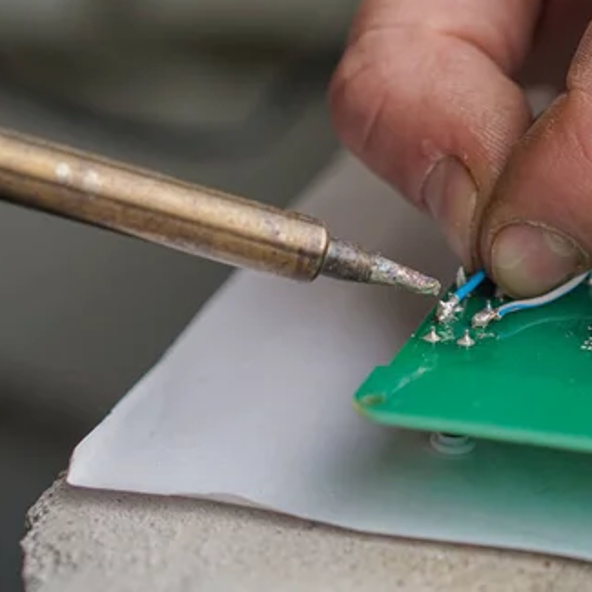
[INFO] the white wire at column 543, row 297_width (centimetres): 0.1
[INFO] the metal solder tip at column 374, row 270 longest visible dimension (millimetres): 12
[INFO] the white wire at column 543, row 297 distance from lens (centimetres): 19.7
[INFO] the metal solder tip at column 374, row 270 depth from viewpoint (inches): 7.2
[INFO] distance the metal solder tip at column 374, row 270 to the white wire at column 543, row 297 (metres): 0.024
